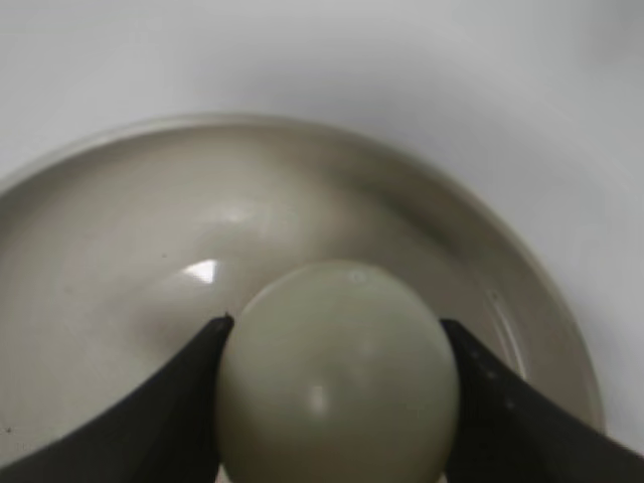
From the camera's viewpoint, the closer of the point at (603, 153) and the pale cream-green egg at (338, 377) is the pale cream-green egg at (338, 377).
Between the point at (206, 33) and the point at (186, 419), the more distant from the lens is the point at (206, 33).
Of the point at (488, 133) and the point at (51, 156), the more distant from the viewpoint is the point at (488, 133).
